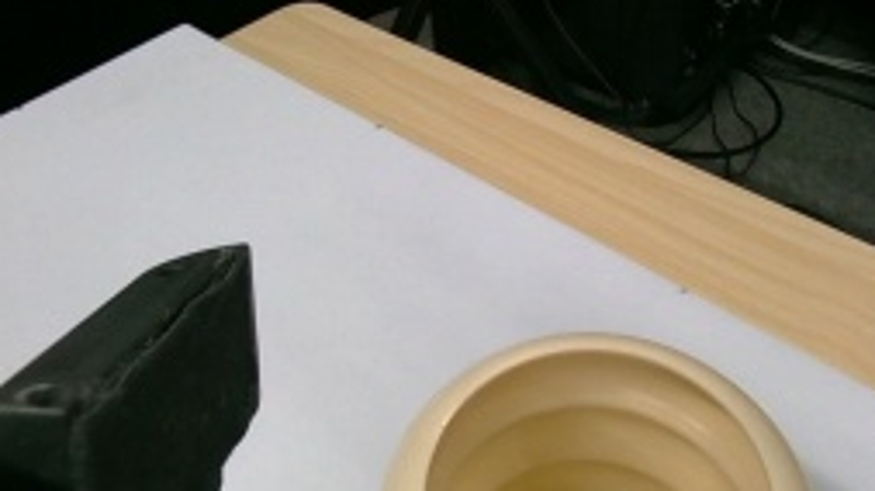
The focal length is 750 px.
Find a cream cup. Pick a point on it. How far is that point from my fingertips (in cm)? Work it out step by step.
Where the fingertips would meet: at (556, 268), depth ≈ 11.2 cm
Cream cup: at (593, 468), depth ≈ 23.2 cm
Forward = object depth − fingertip depth = 23.2 − 11.2 = 12.0 cm
Right of the fingertips ≈ 2.1 cm
Down from the fingertips ≈ 6.9 cm
Straight-line distance = √(forward² + right² + down²) = √(12.0² + 2.1² + 6.9²) = 14.0 cm
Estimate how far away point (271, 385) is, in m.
0.312
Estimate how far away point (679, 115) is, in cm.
154.2
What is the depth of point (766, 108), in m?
1.612
